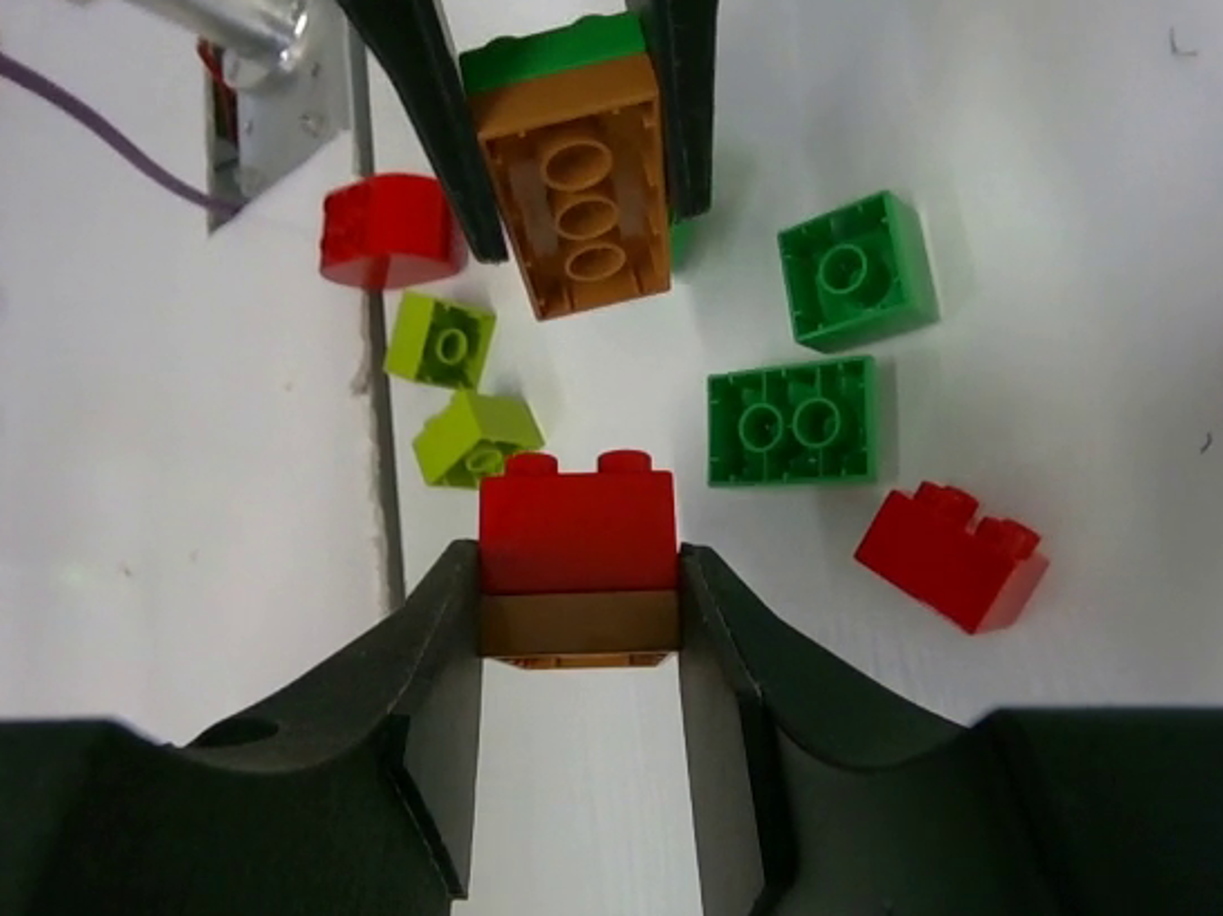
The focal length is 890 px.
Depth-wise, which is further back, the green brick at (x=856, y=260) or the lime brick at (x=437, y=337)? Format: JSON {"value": "lime brick"}
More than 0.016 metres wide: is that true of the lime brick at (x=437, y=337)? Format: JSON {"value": true}
